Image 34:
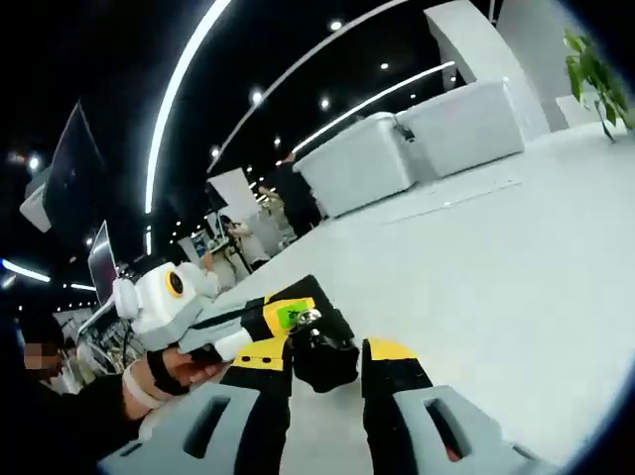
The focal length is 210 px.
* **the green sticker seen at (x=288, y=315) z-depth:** 6 inches.
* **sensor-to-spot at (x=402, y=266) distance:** 9 inches.
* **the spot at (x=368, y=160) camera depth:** 26 inches.
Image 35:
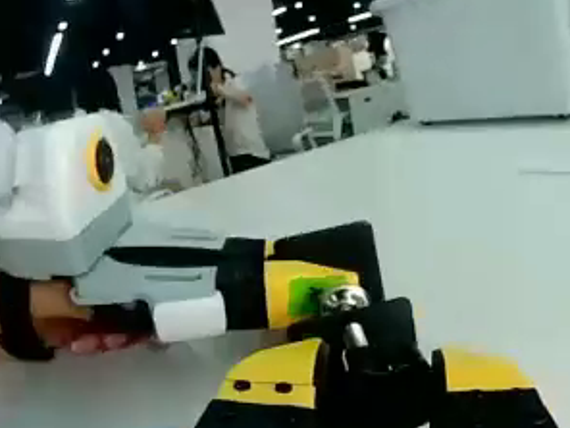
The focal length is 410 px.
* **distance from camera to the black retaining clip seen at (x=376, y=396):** 4 inches.
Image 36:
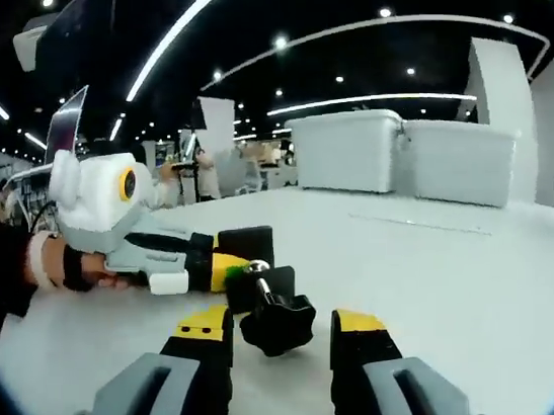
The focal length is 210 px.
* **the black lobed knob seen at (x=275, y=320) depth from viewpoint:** 4 inches.
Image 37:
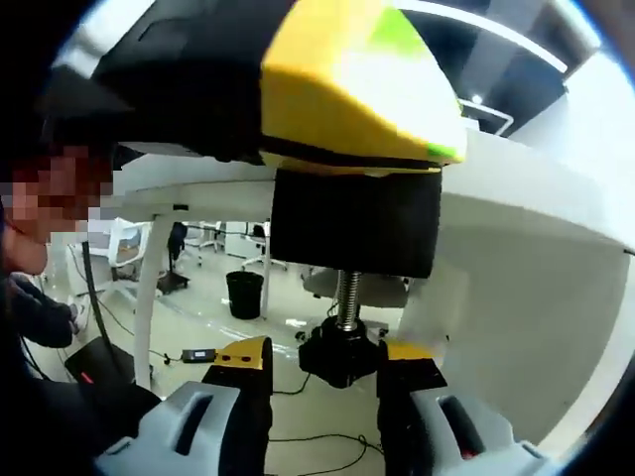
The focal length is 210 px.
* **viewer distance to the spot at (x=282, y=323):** 50 inches.
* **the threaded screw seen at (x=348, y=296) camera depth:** 3 inches.
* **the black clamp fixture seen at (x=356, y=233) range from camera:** 2 inches.
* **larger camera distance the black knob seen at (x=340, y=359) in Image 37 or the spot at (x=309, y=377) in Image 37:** The spot at (x=309, y=377) in Image 37.
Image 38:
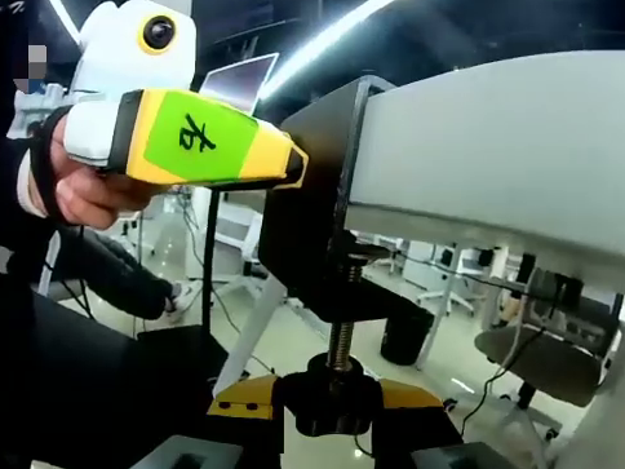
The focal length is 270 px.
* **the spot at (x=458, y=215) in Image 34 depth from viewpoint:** 11 inches.
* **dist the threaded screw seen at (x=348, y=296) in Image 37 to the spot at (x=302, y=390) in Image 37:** 35 inches.
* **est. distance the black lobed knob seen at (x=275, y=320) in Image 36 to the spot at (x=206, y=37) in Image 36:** 140 inches.
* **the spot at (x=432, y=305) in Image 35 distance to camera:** 8 inches.
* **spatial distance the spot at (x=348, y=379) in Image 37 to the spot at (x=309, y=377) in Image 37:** 36 inches.
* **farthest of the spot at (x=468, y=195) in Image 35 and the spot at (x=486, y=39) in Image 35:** The spot at (x=486, y=39) in Image 35.
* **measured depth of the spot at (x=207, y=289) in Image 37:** 64 inches.
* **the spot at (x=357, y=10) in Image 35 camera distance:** 172 inches.
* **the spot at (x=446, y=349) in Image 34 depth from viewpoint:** 4 inches.
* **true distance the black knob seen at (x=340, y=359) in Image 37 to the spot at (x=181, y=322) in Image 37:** 55 inches.
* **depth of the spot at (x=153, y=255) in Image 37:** 17 inches.
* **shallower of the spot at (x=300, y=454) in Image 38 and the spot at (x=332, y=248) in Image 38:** The spot at (x=332, y=248) in Image 38.
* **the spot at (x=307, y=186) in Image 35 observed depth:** 21 inches.
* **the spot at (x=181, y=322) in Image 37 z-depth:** 40 inches.
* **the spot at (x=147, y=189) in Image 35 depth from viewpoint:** 56 inches.
